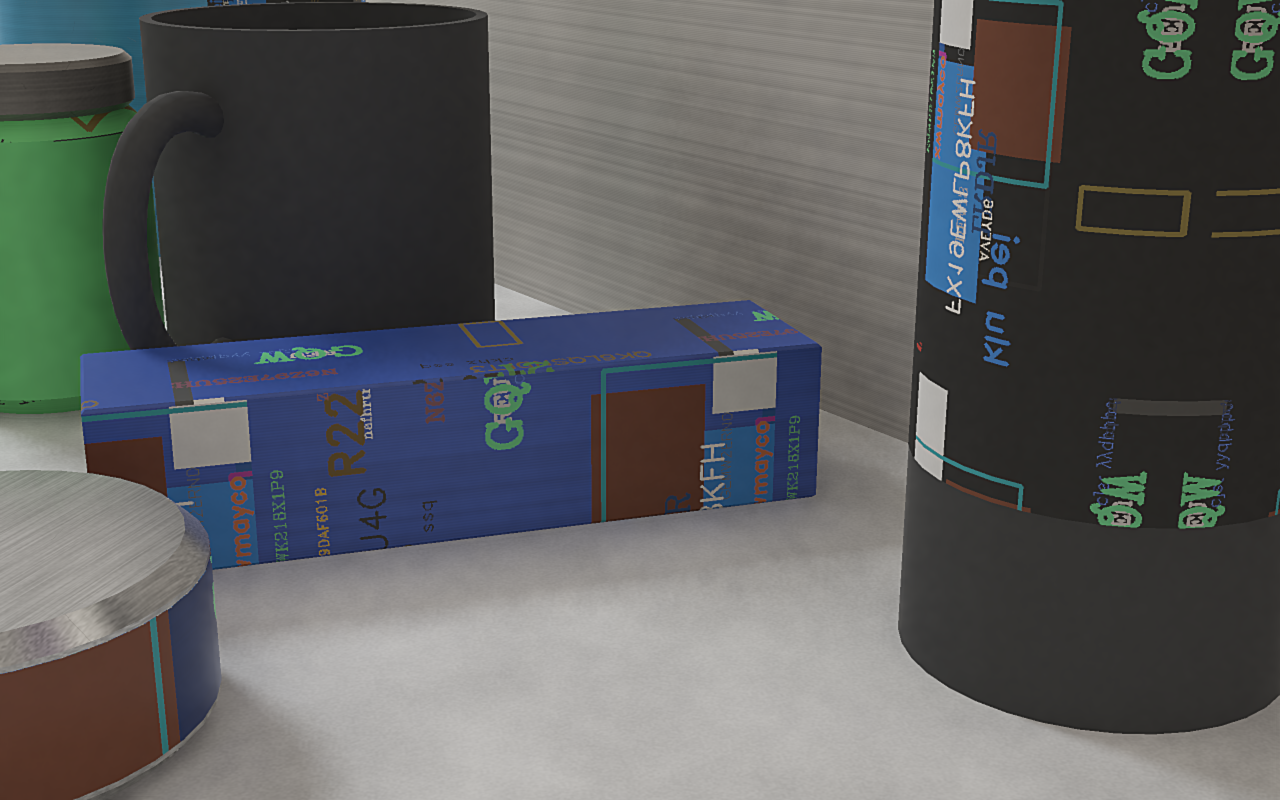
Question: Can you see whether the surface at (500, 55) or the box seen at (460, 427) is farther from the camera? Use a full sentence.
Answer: Of the surface at (500, 55) and the box seen at (460, 427), the more distant from the viewpoint is the surface at (500, 55).

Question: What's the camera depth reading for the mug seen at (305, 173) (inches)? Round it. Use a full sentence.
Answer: The photo places the mug seen at (305, 173) at a depth of 16 inches.

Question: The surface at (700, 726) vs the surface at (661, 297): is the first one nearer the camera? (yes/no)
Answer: Yes.

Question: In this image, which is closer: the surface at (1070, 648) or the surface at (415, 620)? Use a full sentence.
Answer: Between the surface at (415, 620) and the surface at (1070, 648), the nearer to the camera turns out to be the surface at (1070, 648).

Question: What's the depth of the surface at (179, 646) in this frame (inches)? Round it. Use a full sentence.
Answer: In camera coordinates, the surface at (179, 646) has a depth of 11 inches.

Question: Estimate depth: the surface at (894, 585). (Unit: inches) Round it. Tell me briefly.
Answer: The surface at (894, 585) is at a depth of 14 inches.

